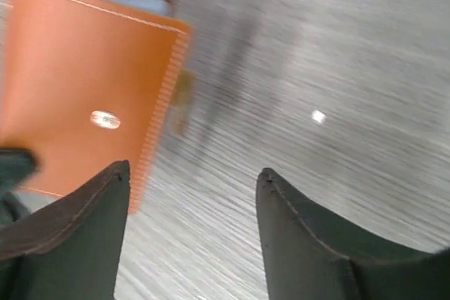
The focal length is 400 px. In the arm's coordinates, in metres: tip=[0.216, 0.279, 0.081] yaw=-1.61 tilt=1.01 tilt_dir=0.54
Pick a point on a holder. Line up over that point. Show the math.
Holder: at (85, 107)
Spot straight below the gripper: (278, 155)
Offset right in the image ≈ -0.051 m
Offset up in the image ≈ 0.024 m
Image right, in the arm's axes = (cos(yaw), sin(yaw)) = (cos(-1.61), sin(-1.61)) = (-0.039, -0.999)
Image up, in the arm's axes = (-sin(yaw), cos(yaw)) = (0.999, -0.039)
Move = offset right × image right + offset up × image up = -0.051 × (-0.039, -0.999) + 0.024 × (0.999, -0.039) = (0.026, 0.050) m
Goal = tip + move = (0.216, 0.279) + (0.026, 0.050) = (0.242, 0.329) m
Length of the move = √(0.026² + 0.050²) = 0.056 m
Already lined up (within 0.02 m)? 0.056 ≥ 0.02, so no
